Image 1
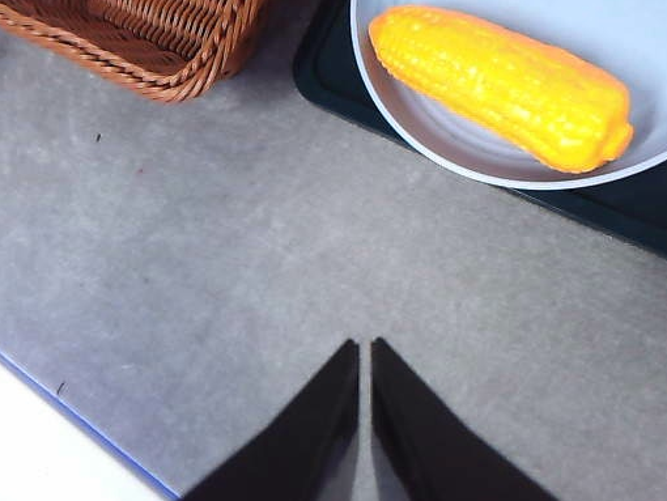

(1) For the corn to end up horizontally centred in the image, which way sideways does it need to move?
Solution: Left
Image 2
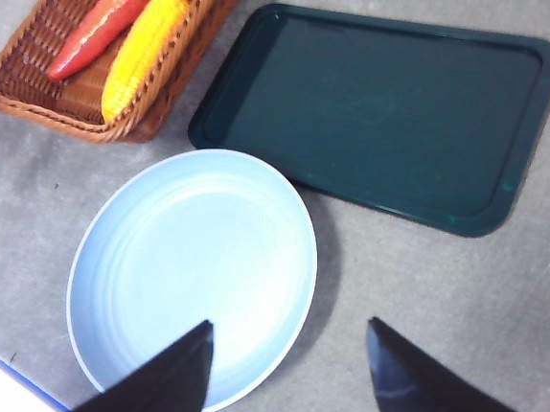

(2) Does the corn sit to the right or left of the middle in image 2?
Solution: Left
